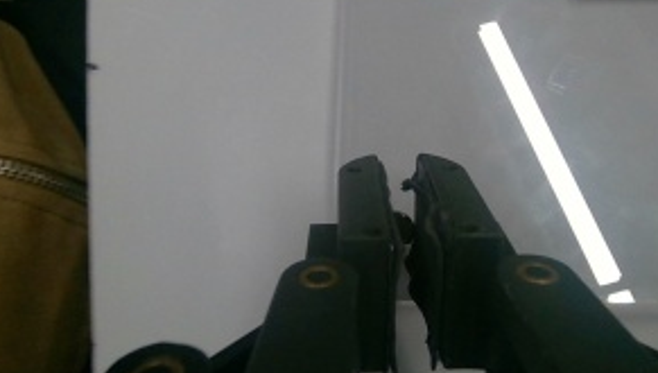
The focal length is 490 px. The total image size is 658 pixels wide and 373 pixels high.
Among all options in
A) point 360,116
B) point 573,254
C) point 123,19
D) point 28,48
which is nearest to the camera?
point 573,254

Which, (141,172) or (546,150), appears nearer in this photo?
(546,150)

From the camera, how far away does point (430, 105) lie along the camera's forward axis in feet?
0.388

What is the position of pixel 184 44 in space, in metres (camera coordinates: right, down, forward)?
(-0.044, -0.043, 0.149)

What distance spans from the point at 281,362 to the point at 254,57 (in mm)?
107

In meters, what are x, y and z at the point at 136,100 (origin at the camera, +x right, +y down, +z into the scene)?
(-0.055, -0.025, 0.143)

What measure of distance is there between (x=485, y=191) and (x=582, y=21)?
0.074 metres

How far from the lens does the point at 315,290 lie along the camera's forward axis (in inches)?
2.65

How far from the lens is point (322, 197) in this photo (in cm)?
12.1

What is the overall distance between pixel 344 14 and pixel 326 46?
0.51 inches

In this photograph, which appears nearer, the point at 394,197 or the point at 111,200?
the point at 394,197

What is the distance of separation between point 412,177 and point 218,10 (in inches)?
3.46

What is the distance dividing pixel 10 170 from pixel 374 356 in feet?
0.601

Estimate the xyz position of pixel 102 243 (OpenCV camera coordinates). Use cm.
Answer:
(-5.7, 1.4, 12.7)

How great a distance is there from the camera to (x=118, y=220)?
129 millimetres

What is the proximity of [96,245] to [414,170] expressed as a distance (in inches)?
3.26

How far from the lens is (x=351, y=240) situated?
0.074 meters

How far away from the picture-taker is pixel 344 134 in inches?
4.70

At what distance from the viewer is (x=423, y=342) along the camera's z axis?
0.092 meters

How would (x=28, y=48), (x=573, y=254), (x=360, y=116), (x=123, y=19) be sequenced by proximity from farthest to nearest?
1. (x=28, y=48)
2. (x=123, y=19)
3. (x=360, y=116)
4. (x=573, y=254)

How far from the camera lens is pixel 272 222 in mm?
125

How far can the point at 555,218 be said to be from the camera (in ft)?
0.314

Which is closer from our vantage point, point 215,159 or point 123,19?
point 215,159
